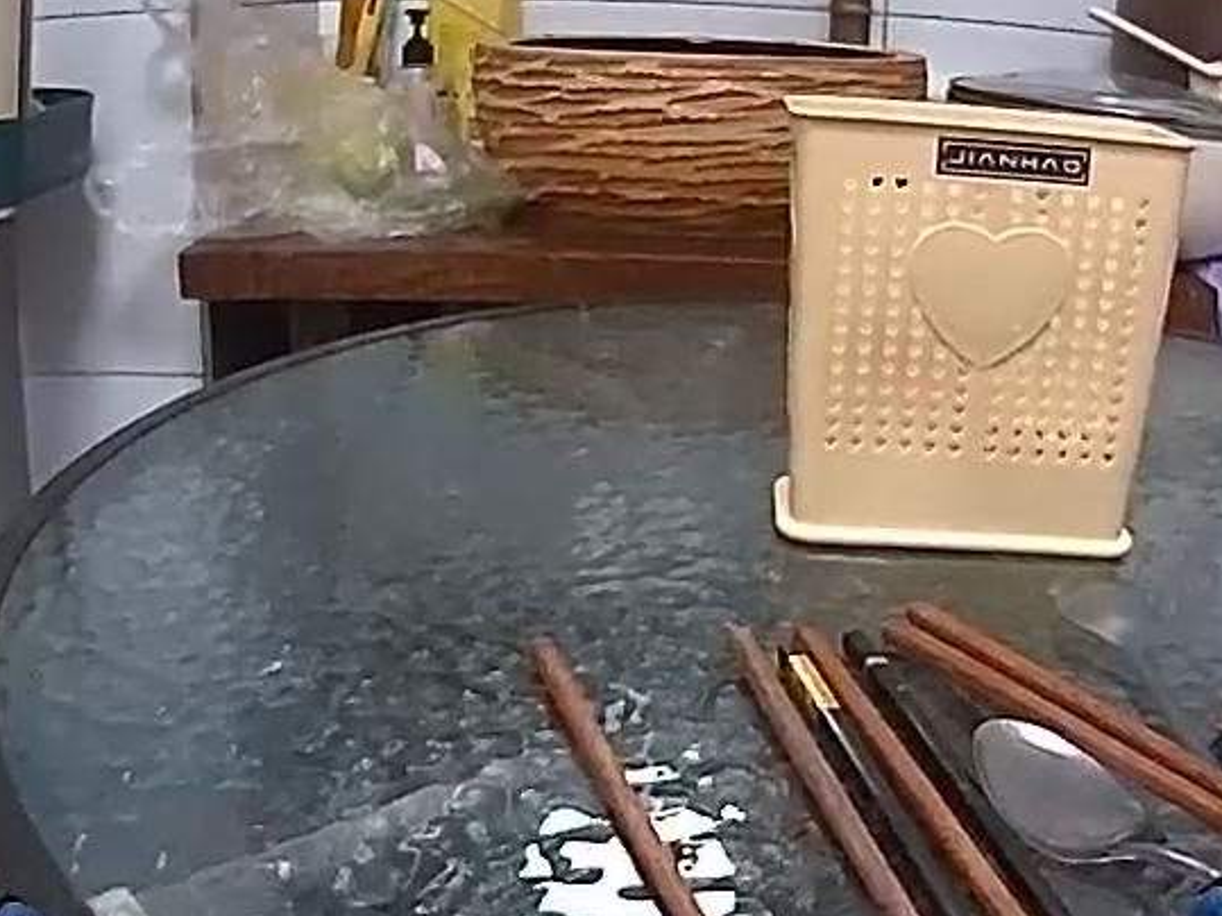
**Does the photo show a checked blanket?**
Nope

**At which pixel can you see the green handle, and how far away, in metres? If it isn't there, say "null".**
null

